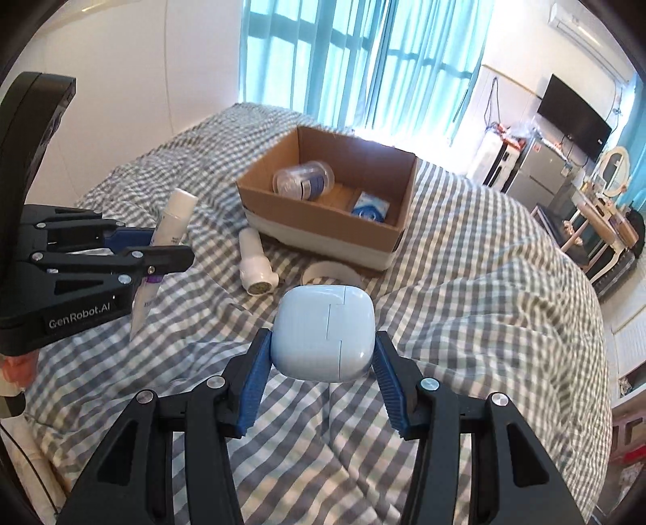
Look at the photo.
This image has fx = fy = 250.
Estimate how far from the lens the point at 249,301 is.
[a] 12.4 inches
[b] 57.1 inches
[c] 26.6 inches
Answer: a
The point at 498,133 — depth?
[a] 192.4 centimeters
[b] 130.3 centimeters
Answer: b
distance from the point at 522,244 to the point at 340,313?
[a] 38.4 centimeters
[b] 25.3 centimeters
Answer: a
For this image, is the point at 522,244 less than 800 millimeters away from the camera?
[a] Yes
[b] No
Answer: a
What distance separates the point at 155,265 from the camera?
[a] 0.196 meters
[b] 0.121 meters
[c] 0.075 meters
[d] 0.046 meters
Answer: b
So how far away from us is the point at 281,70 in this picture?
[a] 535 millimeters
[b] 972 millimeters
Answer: b
